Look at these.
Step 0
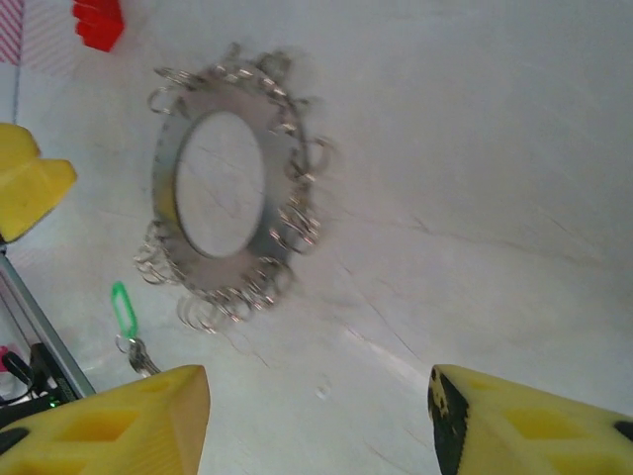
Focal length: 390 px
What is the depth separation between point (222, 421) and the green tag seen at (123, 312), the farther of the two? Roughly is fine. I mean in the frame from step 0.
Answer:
7 cm farther.
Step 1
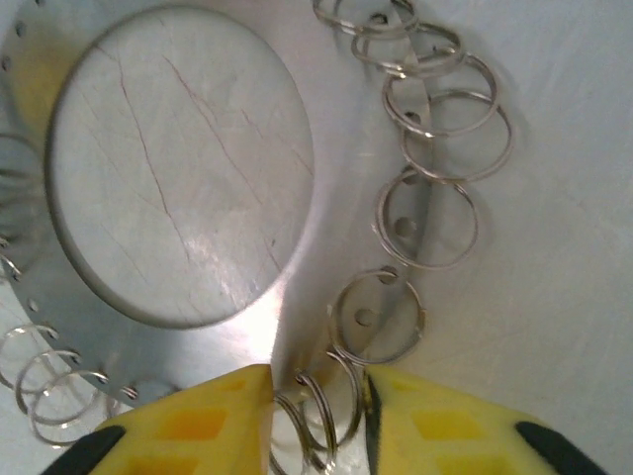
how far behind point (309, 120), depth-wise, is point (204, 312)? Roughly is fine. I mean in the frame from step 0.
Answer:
6 cm behind.
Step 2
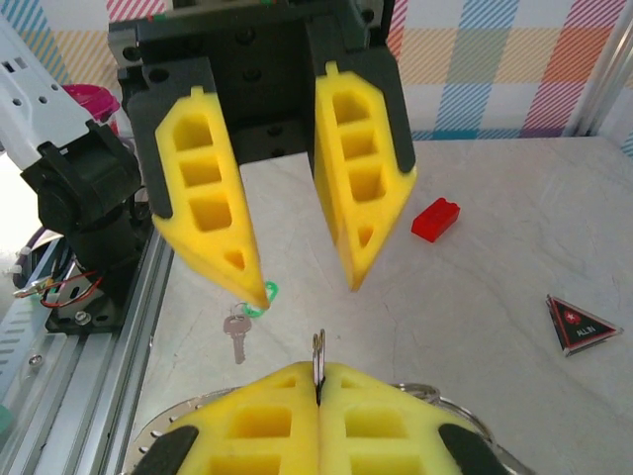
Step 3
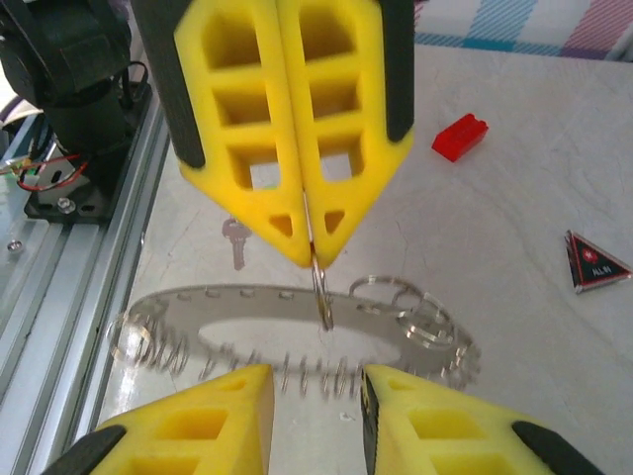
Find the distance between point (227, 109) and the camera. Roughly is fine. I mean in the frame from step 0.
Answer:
22 cm from the camera.
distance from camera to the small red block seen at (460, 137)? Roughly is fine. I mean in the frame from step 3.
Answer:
The depth is 43 cm.
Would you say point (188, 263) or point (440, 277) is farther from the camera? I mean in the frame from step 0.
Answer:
Point (188, 263), I'd say.
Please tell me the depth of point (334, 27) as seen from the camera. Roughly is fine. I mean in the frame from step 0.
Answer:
Around 17 cm.
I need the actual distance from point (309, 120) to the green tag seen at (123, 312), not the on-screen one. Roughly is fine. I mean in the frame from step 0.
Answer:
23 cm
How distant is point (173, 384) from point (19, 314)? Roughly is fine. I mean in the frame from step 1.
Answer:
~6 cm
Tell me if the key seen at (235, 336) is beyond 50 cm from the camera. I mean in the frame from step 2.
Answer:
No
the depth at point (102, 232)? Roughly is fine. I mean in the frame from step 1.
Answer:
Around 12 cm.
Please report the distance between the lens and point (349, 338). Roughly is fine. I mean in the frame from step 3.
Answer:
About 30 cm from the camera.
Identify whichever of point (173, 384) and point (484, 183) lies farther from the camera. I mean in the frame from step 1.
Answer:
I'd go with point (173, 384).
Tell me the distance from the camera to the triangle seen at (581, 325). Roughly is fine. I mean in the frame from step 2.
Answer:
Somewhere near 37 cm.
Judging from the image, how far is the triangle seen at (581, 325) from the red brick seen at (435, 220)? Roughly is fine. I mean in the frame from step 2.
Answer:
That's roughly 18 cm.
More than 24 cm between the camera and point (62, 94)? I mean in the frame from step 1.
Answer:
No
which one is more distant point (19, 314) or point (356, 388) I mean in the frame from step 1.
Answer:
The farther one is point (19, 314).
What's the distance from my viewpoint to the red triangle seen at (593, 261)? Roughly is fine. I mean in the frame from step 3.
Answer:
I'd say 36 cm.
